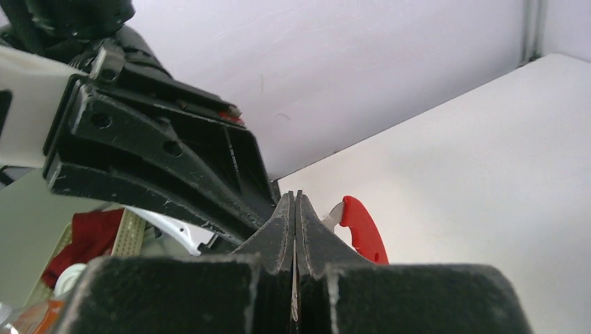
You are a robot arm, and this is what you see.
Prompt: Under 200 mm from the camera, the spot at pixel (50, 99)?
Response: yes

Prompt: Under 300 mm from the camera, the spot at pixel (260, 74)?
Response: no

Prompt: Under 480 mm from the camera, the spot at pixel (312, 134)?
Response: no

Prompt: Under 1000 mm from the camera, the spot at pixel (495, 248)?
Response: yes

Prompt: Under 900 mm from the camera, the spot at pixel (387, 143)?
Response: yes

